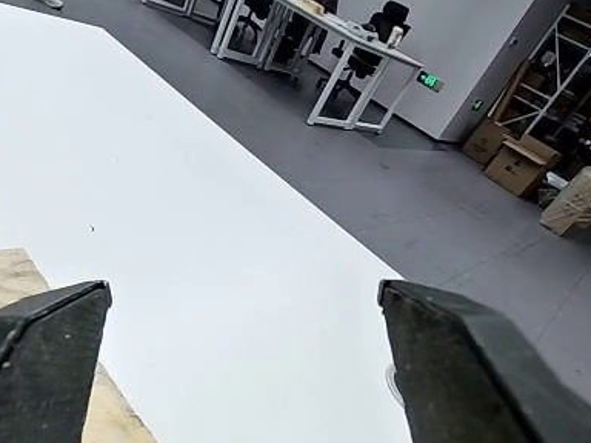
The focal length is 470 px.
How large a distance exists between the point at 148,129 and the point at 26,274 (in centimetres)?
30.1

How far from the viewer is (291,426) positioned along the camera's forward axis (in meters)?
0.25

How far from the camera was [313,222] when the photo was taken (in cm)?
48.6

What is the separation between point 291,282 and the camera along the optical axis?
37.1 cm

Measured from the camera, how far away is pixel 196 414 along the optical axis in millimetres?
224

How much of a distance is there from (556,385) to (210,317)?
24.8cm

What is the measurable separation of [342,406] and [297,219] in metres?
0.23

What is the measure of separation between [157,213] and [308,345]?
15.9 centimetres

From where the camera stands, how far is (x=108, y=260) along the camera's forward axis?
29.1cm

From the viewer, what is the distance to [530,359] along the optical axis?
66mm

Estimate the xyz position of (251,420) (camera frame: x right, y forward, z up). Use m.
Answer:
(-0.023, 0.238, -0.106)

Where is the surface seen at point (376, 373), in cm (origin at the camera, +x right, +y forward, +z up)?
(5.6, 32.2, -10.5)

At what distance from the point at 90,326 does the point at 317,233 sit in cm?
38.7

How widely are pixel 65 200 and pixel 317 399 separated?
22.2 centimetres

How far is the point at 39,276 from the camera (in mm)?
218

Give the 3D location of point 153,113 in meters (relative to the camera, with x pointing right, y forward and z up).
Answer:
(-0.164, 0.537, 0.124)

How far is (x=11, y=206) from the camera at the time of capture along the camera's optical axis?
0.955 feet

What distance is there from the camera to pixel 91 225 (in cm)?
31.4
